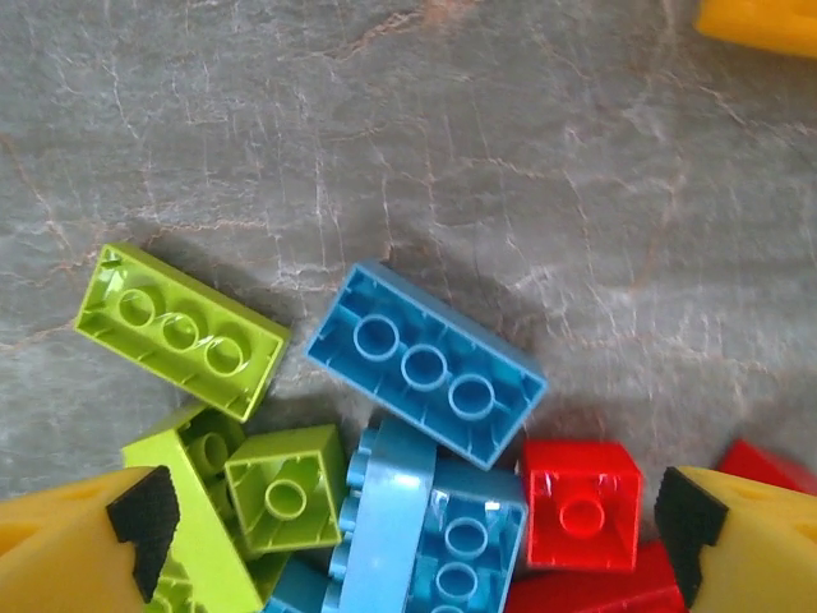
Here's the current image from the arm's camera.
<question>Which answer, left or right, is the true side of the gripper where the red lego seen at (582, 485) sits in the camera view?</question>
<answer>right</answer>
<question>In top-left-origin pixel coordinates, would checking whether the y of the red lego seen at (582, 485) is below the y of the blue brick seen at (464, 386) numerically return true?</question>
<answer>no</answer>
